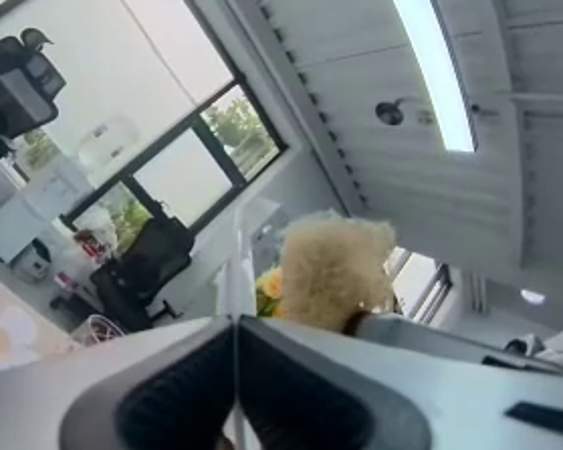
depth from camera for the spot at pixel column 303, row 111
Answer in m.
~2.824 m
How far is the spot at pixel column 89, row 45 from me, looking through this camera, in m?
~1.894 m
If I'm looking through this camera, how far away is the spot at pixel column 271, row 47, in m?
~2.442 m
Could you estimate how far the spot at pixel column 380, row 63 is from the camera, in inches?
~79.5 in
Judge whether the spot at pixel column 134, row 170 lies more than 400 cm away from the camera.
No
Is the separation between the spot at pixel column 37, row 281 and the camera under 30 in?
No
